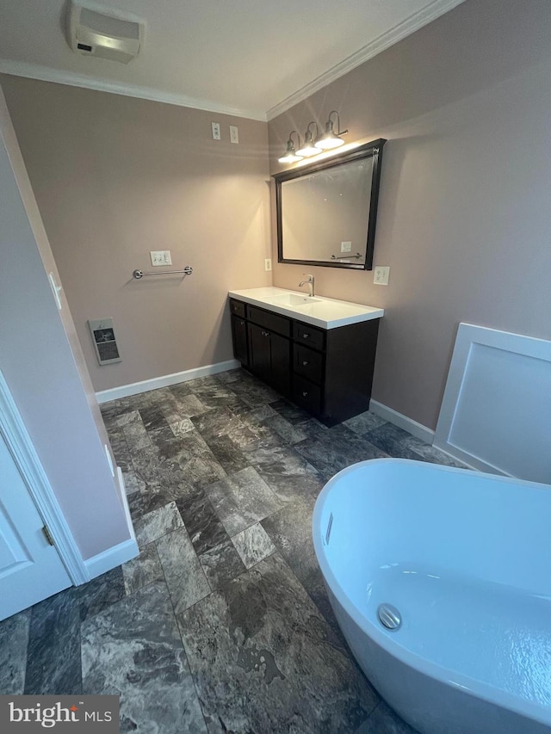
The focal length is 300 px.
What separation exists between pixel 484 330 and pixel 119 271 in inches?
105

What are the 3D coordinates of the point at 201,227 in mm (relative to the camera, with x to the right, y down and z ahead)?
(-679, -1287, 2738)

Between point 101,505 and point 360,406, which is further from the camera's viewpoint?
point 360,406

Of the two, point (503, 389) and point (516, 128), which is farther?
point (503, 389)

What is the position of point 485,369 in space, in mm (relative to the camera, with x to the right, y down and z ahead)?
(1175, 14, 1663)

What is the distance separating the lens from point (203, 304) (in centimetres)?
296

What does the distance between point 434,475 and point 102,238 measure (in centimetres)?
277

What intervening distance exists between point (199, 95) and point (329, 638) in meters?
3.50

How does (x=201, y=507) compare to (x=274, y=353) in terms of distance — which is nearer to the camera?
(x=201, y=507)

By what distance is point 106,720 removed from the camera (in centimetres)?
89

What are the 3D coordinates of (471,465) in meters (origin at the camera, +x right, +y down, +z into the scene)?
(1.21, 0.61, 1.84)

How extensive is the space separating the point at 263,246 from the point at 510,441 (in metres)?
2.64

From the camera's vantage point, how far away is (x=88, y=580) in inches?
50.8

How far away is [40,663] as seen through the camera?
1.03 metres

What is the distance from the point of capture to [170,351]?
2.96 metres

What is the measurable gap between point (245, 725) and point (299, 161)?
3310 millimetres

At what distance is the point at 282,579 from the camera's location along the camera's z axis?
1.28 m

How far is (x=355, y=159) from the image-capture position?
2045mm

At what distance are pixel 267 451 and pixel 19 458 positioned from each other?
1.36 meters

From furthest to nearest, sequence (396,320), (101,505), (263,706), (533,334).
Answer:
(396,320) → (533,334) → (101,505) → (263,706)

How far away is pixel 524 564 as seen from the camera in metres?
1.18

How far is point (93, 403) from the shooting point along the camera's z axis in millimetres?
1416

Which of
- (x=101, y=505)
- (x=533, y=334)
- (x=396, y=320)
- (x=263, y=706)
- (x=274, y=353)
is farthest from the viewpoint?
(x=274, y=353)
